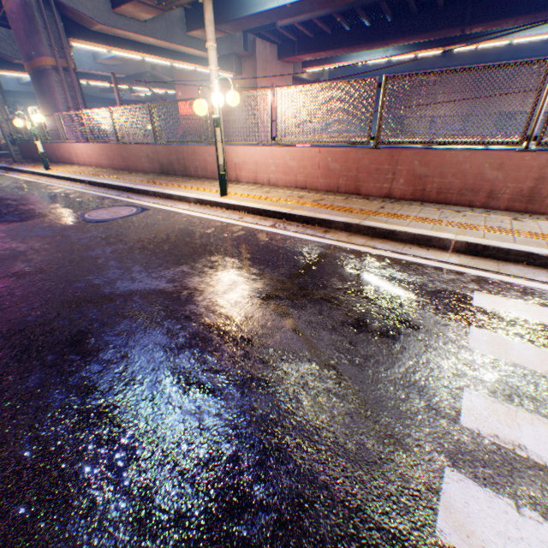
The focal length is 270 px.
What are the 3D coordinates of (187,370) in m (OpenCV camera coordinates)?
(-0.65, 0.73, 2.06)

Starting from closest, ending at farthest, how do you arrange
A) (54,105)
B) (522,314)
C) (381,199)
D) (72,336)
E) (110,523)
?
1. (110,523)
2. (72,336)
3. (522,314)
4. (381,199)
5. (54,105)

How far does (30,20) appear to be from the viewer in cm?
1408

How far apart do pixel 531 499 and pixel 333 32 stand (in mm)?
32365

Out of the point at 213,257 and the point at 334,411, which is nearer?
the point at 334,411

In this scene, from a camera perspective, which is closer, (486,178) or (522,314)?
(522,314)

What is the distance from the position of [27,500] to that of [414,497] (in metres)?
1.89

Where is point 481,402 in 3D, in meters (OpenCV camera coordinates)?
(1.35, 0.84, 1.78)

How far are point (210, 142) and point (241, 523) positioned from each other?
28.8 ft

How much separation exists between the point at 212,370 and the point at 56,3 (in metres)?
22.3

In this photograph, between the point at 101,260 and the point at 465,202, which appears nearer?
the point at 101,260

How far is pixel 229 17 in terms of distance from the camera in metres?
17.8

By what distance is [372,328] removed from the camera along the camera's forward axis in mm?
2469

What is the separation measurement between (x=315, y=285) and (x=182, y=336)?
1548mm

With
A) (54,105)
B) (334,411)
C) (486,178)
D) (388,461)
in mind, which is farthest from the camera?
(54,105)

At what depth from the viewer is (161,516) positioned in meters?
1.28

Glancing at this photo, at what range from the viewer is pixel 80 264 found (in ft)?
12.4

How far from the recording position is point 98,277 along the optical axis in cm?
342

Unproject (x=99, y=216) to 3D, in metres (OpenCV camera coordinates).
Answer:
(-3.83, -1.27, 6.02)

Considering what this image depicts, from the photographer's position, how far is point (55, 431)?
1.65m

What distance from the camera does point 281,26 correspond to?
76.6 ft

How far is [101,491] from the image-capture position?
4.50 feet

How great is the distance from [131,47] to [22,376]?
80.1 feet
